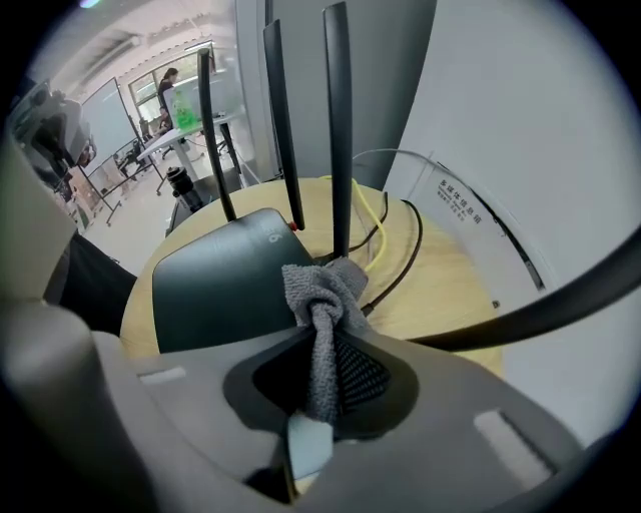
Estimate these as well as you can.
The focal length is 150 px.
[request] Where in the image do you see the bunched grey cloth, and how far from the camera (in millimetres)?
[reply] (324, 294), 109 millimeters
